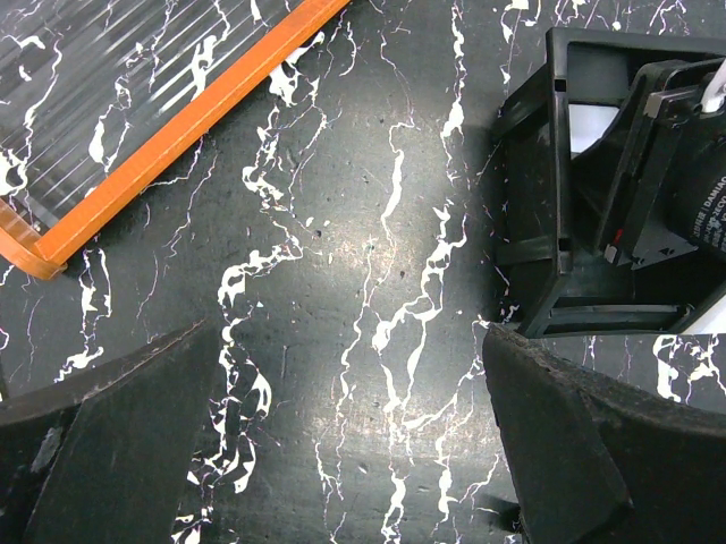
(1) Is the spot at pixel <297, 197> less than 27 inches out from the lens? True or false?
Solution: true
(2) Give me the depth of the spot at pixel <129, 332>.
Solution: 28.6 centimeters
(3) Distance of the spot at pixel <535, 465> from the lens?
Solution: 10.5 centimeters
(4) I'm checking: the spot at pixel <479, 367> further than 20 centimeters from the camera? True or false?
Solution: true
